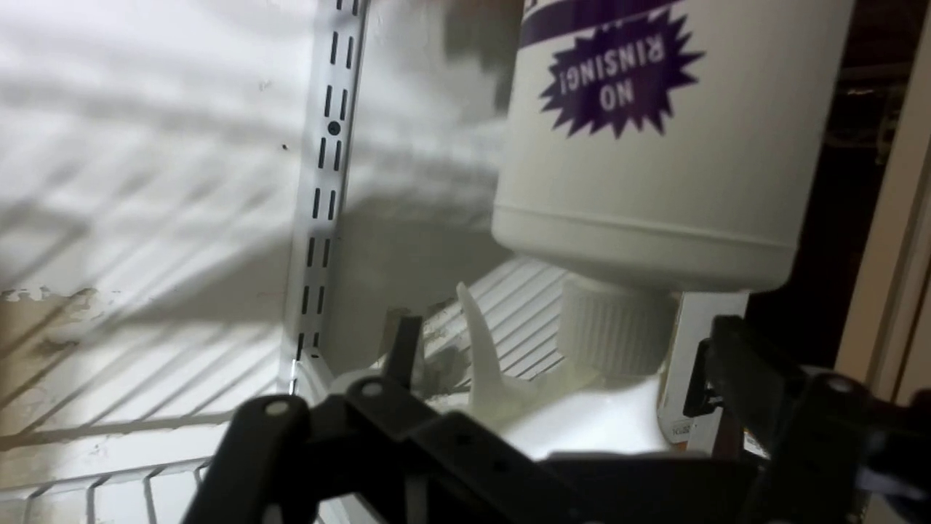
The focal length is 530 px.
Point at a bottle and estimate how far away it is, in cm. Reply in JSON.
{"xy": [670, 99], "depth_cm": 11.1}
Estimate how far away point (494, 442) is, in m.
0.090
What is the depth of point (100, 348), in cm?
29.9
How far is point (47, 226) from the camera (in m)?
0.274
